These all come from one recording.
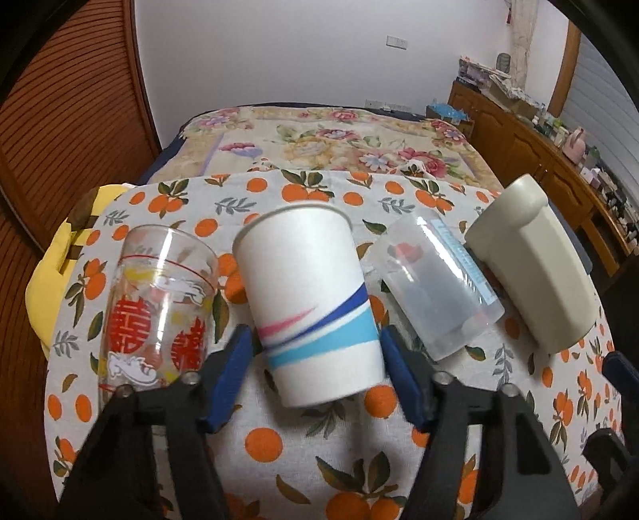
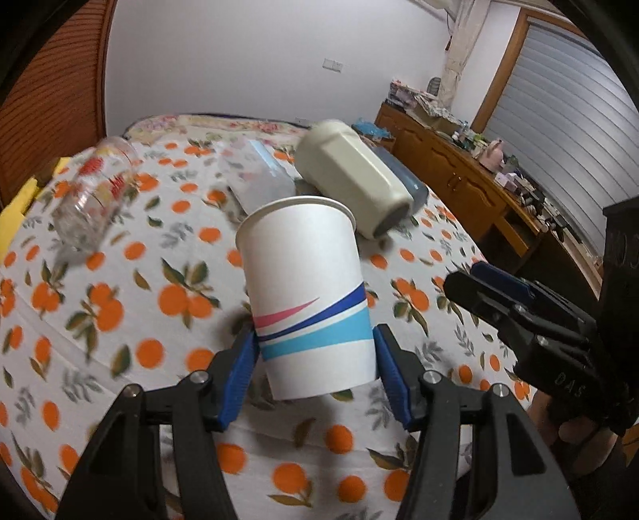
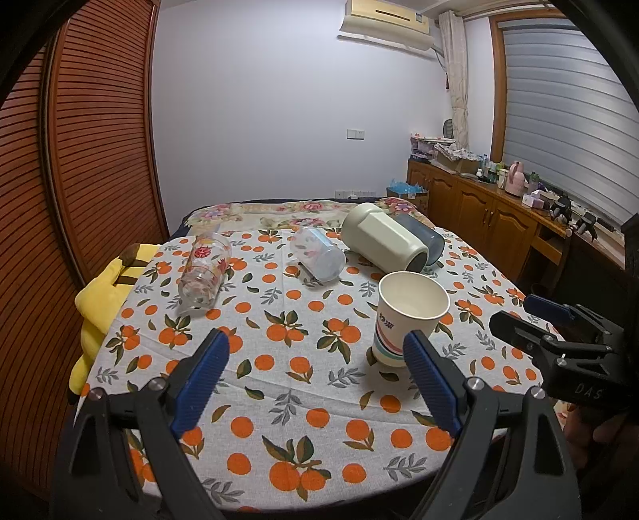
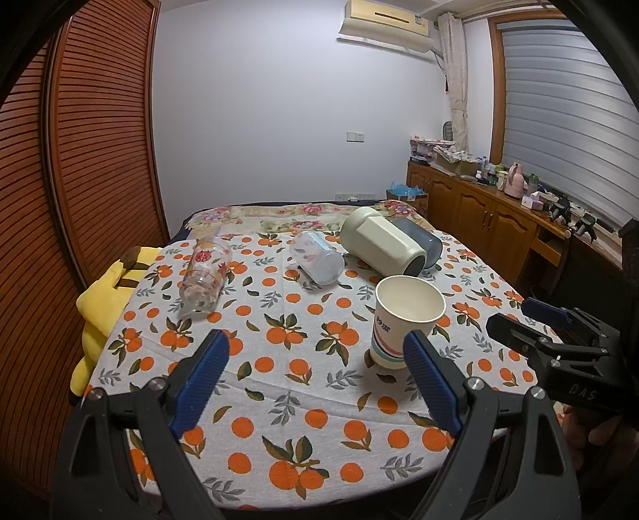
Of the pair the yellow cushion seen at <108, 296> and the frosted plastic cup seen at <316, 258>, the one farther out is the yellow cushion.
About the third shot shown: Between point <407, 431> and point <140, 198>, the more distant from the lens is point <140, 198>.
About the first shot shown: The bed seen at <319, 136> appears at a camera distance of eight hundred fifty-two millimetres.
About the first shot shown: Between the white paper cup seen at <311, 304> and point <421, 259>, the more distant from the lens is point <421, 259>.
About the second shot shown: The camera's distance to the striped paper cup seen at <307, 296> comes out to ninety-five millimetres.
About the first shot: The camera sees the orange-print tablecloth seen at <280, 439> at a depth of one hundred nine millimetres.
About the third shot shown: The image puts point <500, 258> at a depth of one thousand three hundred millimetres.
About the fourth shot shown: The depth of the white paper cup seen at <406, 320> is one hundred ninety-two millimetres.
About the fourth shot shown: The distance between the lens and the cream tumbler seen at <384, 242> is three hundred sixty-two millimetres.
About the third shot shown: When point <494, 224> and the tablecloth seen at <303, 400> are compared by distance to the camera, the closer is the tablecloth seen at <303, 400>.
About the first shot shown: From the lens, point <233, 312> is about one hundred fifty-one millimetres away.
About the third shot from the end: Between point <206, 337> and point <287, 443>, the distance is eighty-seven millimetres.
